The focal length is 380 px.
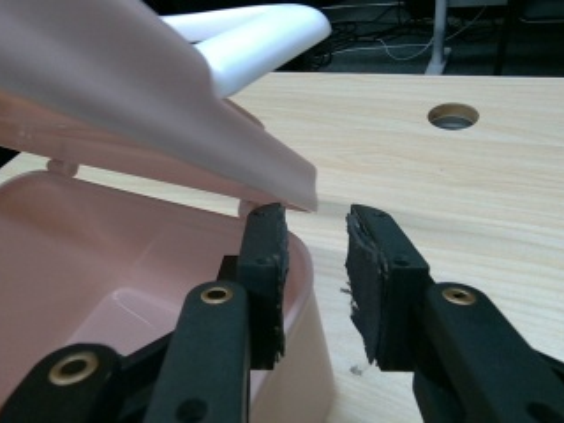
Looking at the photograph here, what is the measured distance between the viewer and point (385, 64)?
1.75 metres

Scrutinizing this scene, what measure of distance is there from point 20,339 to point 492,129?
17.00 inches

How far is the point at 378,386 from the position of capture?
0.23 meters

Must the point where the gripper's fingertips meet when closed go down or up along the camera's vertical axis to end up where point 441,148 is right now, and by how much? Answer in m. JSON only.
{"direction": "up", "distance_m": 0.066}

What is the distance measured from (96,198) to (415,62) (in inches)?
69.30

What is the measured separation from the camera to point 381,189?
1.133 ft

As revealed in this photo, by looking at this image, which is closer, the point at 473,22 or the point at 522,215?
the point at 522,215

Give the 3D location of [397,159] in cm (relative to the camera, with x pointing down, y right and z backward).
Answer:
(-5.0, 11.1, -36.8)

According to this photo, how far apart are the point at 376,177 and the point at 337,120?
107 millimetres

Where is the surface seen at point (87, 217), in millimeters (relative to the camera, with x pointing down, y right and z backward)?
(4, -132, -259)

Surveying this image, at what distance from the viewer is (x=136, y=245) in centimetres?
26.3

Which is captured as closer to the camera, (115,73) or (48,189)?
(115,73)

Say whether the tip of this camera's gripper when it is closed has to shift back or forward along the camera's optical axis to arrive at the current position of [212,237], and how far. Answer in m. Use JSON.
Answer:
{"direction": "forward", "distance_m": 0.093}

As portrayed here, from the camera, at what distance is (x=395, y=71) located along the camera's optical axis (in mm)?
1689

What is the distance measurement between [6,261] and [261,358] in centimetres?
23.9

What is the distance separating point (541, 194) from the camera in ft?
1.00

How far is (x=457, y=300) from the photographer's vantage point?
0.07m

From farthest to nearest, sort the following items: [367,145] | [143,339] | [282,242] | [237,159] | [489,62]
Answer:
[489,62] > [367,145] > [143,339] > [237,159] > [282,242]

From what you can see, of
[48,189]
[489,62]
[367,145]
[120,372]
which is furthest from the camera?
[489,62]

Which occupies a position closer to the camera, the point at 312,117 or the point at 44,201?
the point at 44,201

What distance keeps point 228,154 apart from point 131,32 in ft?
0.13

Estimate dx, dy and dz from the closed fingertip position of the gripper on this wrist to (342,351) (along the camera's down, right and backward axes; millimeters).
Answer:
(85, 31, -138)

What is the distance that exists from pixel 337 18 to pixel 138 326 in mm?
2234

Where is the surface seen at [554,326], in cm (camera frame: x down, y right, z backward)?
(7.1, 16.7, -23.3)

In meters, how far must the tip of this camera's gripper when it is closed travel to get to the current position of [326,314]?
0.17

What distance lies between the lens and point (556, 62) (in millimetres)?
1471

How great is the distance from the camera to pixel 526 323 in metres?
0.24
